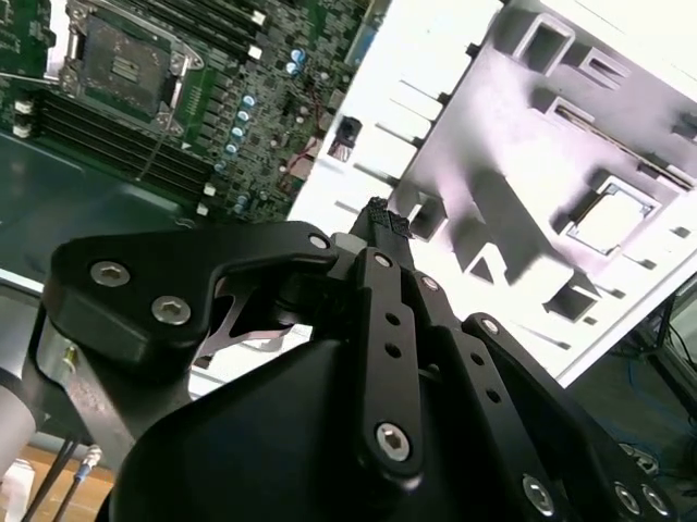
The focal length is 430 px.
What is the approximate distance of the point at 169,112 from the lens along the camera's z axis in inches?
13.06

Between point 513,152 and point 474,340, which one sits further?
point 513,152

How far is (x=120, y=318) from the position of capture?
0.067 meters

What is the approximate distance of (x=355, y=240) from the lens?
5.38 inches

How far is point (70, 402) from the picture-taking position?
0.259 feet

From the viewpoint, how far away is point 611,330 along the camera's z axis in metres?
0.458

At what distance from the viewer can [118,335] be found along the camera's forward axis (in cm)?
6.8

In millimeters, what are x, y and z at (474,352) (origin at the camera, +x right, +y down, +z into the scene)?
(28, 21, 95)

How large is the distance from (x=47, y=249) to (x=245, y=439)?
0.275 meters

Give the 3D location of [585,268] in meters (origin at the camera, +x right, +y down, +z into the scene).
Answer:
(0.230, 0.009, 0.413)

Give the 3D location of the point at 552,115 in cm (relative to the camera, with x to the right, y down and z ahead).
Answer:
(16.2, -11.3, 33.7)

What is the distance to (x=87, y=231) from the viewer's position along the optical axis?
304 mm

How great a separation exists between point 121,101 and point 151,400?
12.97 inches

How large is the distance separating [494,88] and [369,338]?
30.8cm

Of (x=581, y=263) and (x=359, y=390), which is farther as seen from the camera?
(x=581, y=263)

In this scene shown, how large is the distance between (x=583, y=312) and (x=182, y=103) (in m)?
0.387

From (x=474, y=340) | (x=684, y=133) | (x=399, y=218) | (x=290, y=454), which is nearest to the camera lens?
(x=290, y=454)

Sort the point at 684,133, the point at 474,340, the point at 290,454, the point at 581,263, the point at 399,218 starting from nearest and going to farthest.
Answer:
the point at 290,454 → the point at 474,340 → the point at 399,218 → the point at 684,133 → the point at 581,263

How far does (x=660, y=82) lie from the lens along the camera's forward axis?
12.68 inches

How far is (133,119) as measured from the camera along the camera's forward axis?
1.103 feet

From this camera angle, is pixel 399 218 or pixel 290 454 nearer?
pixel 290 454

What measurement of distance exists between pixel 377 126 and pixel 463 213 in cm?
10.9

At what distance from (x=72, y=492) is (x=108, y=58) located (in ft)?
1.617
